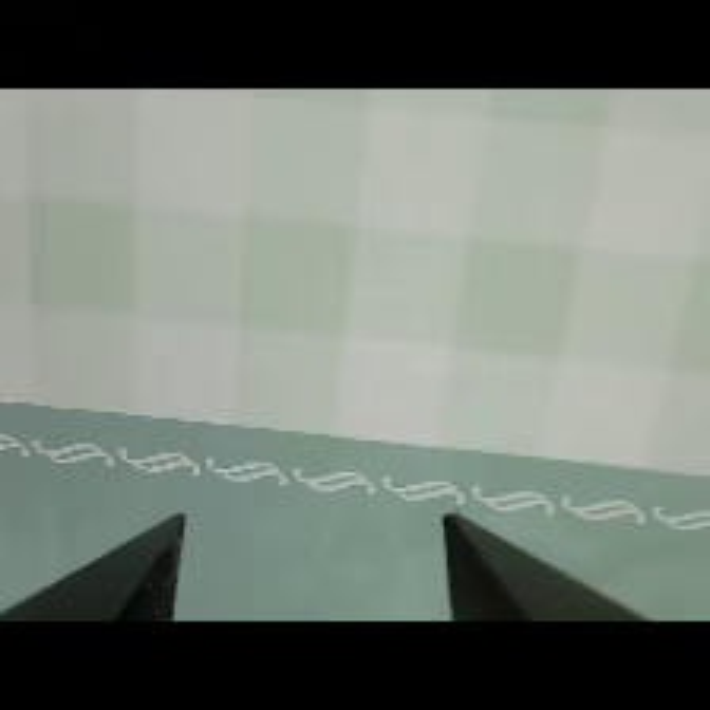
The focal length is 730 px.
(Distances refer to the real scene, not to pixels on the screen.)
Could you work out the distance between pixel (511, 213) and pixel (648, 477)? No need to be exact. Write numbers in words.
eleven centimetres
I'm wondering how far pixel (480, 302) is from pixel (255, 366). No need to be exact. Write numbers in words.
nine centimetres
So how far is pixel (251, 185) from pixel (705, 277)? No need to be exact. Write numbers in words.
sixteen centimetres
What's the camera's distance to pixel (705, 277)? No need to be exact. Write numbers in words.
twenty-six centimetres
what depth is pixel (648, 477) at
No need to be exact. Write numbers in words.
twenty-eight centimetres
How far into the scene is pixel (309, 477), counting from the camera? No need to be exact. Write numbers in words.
twenty-nine centimetres
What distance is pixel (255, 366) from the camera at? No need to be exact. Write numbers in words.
twenty-eight centimetres
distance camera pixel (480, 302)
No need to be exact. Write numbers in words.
twenty-seven centimetres
